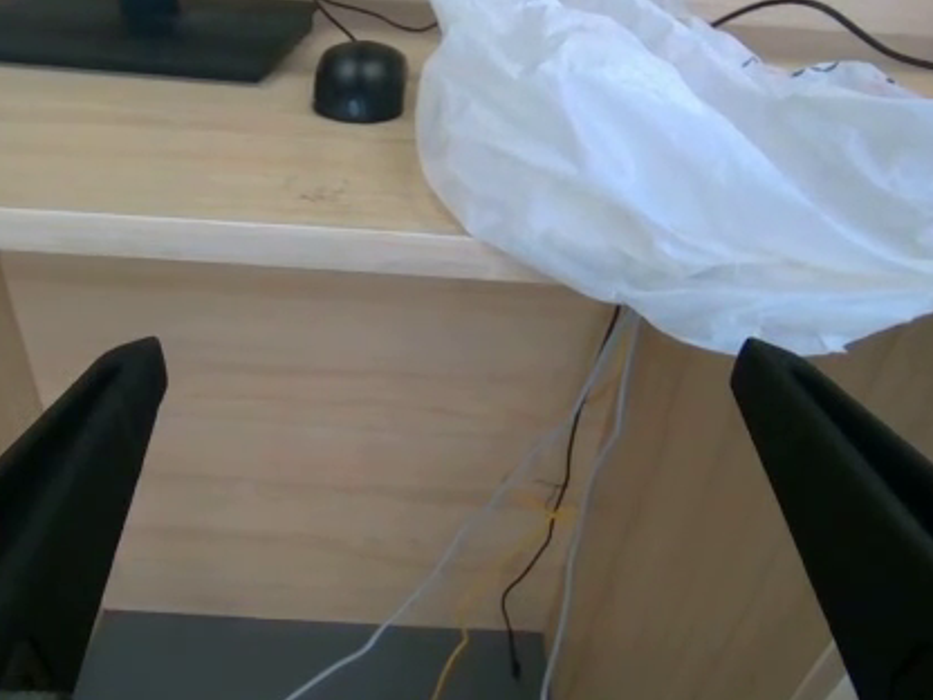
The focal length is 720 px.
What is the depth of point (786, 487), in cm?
11.3
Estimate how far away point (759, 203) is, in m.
0.224
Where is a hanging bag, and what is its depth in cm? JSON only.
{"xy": [738, 155], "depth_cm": 22.1}
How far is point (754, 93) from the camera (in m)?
0.218
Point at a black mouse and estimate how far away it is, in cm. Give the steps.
Location: (355, 75)
Opposite edges: (315, 81), (404, 81)
Apparent span = 404 − 315 = 89 px
Physical span ≈ 5.0 cm
Distance = focal length × physical span / apparent span = 720 × 5.0 / 89 = 40.4 cm
